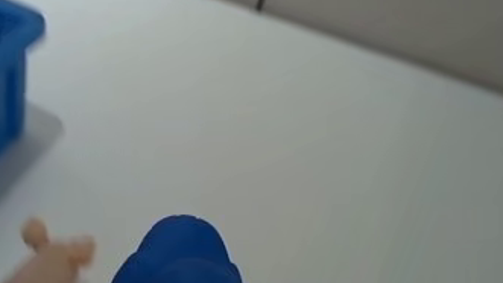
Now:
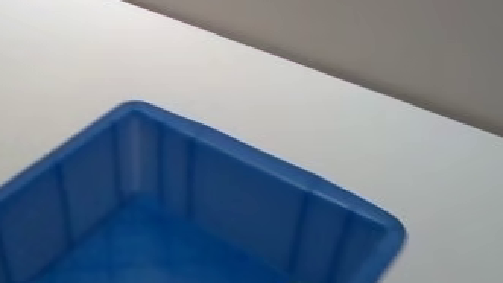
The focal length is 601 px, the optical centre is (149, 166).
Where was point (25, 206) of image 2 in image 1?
out of view
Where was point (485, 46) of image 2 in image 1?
out of view
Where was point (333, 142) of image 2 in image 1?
out of view
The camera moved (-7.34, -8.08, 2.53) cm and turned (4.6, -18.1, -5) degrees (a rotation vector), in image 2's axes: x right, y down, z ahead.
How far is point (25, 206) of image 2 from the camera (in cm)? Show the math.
Same point in image 1: out of view, so can't triangulate
Estimated depth: about 31.9 cm
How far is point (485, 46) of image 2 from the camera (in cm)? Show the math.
Same point in image 1: out of view, so can't triangulate
Estimated depth: about 44.0 cm
